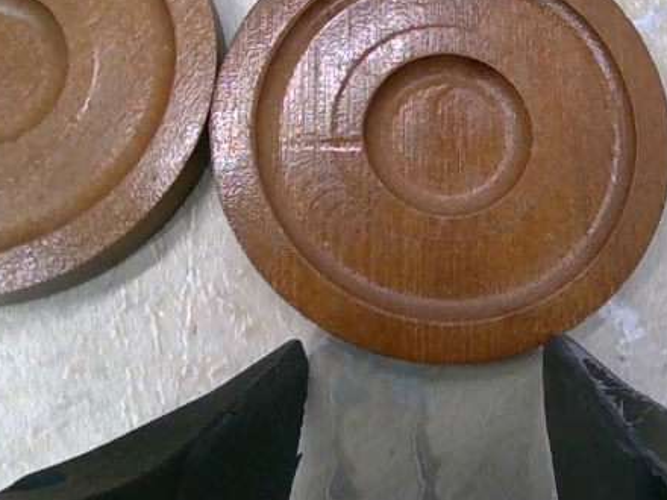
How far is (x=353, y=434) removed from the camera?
0.502 ft

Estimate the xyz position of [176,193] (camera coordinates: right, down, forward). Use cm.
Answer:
(-3.5, -1.3, 15.9)

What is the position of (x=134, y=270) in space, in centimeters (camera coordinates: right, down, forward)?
(-4.5, 0.5, 16.4)

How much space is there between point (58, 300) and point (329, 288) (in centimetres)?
6.3

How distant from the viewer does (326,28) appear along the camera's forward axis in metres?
0.160

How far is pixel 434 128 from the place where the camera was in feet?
0.513

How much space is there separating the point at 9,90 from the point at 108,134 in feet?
0.088

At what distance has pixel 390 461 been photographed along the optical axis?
151 mm

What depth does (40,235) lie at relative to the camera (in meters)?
0.156

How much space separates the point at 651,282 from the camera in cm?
15.2

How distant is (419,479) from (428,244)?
0.178 feet

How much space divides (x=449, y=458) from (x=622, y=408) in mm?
64

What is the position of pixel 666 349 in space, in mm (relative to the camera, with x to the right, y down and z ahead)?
(82, 25, 149)

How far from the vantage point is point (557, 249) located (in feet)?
0.484

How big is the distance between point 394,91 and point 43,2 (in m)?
0.085

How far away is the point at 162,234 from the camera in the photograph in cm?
16.5

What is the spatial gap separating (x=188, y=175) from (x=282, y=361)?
0.052 meters

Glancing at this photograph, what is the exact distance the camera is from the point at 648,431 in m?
0.084
